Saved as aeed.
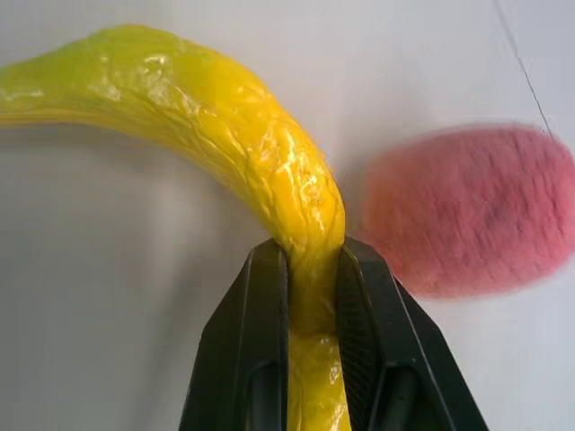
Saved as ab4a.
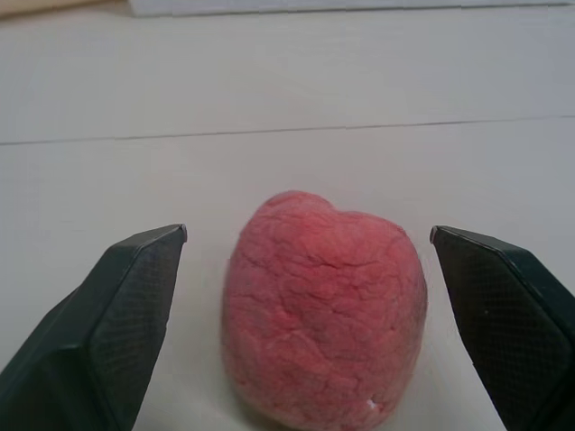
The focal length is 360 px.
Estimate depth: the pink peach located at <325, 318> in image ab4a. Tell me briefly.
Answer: About 3.0 inches from the camera.
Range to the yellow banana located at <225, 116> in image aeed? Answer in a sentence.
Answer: The yellow banana located at <225, 116> in image aeed sits about 2.9 inches away.
